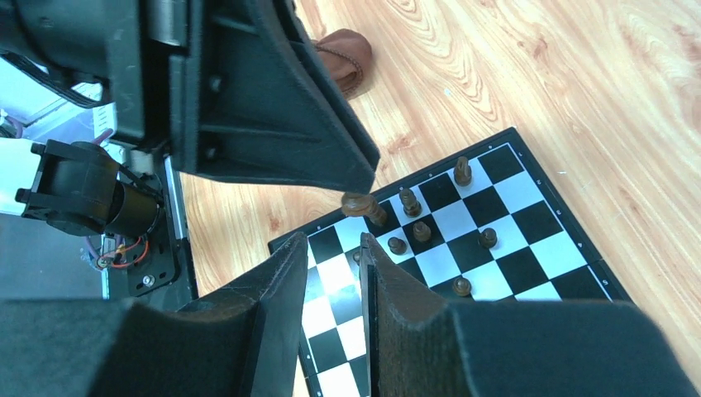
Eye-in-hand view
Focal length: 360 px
**Question:** Based on this wrist cam shot, is the board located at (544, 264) left of where the TCP is now?
**Answer:** no

**Question:** Between the dark pawn located at (488, 236) and the brown cloth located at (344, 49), which lies closer to the gripper fingers?
**Answer:** the dark pawn

**Question:** How far to go forward till I'm level with the board?
**Answer:** 6.9 cm

